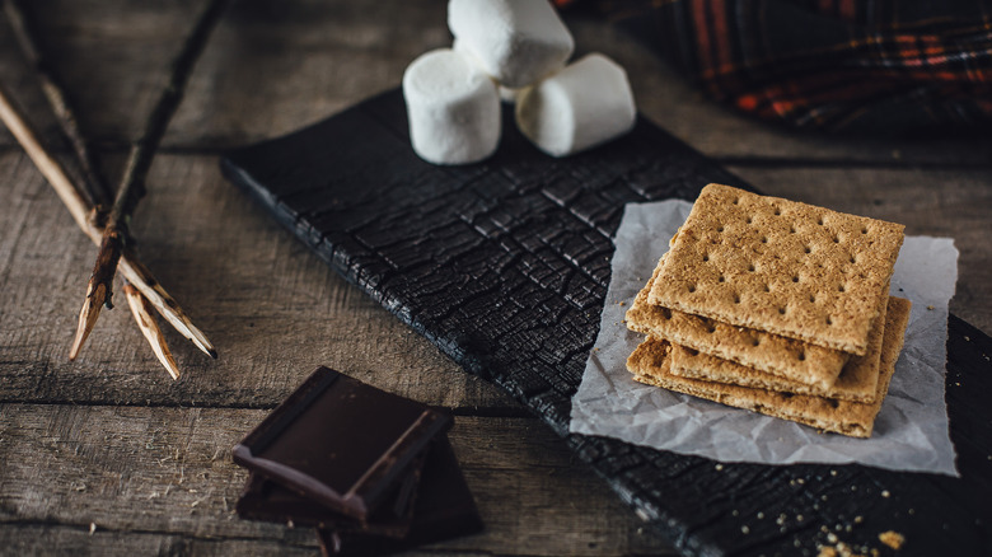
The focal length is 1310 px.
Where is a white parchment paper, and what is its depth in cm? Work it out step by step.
Location: (749, 430)
Edge pixels: (589, 357), (940, 384)
Span in the image = sqrt((940 - 589)**2 + (384 - 357)**2) = 352 px
True span ~ 8.9 cm
Distance from the camera = focal length * true span / span in the image = 1310 * 8.9 / 352 = 33.1 cm
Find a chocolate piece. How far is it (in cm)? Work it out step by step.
Location: (341, 441)
Edge pixels: (234, 452), (450, 424)
Span in the image = sqrt((450 - 234)**2 + (452 - 424)**2) = 218 px
True span ~ 5.2 cm
Distance from the camera = focal length * true span / span in the image = 1310 * 5.2 / 218 = 31.2 cm
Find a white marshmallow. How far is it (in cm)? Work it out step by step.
Location: (450, 108)
Edge pixels: (430, 52), (471, 162)
Span in the image = sqrt((471 - 430)**2 + (162 - 52)**2) = 117 px
True span ~ 3.6 cm
Distance from the camera = focal length * true span / span in the image = 1310 * 3.6 / 117 = 40.3 cm
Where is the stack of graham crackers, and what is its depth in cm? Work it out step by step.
Location: (775, 312)
Edge pixels: (645, 289), (902, 332)
Span in the image = sqrt((902 - 645)**2 + (332 - 289)**2) = 261 px
True span ~ 6.5 cm
Distance from the camera = focal length * true span / span in the image = 1310 * 6.5 / 261 = 32.6 cm
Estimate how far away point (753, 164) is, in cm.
44.2
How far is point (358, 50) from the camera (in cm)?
50.6
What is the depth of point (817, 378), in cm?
31.4
